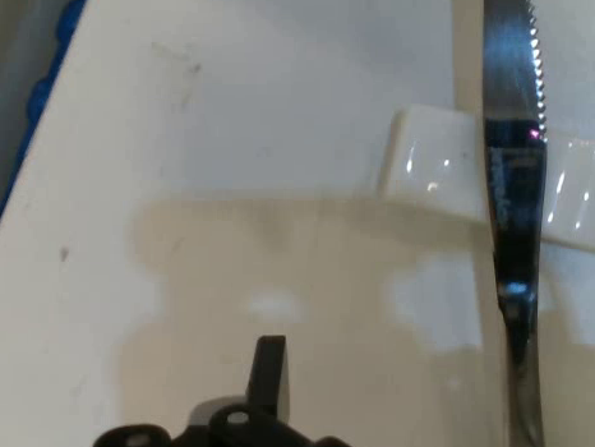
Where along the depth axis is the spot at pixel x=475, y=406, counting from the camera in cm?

24.6 cm

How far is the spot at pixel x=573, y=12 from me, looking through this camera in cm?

24.2 cm

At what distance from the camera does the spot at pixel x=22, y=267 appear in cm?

27.5 cm

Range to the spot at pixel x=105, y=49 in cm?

27.2 cm

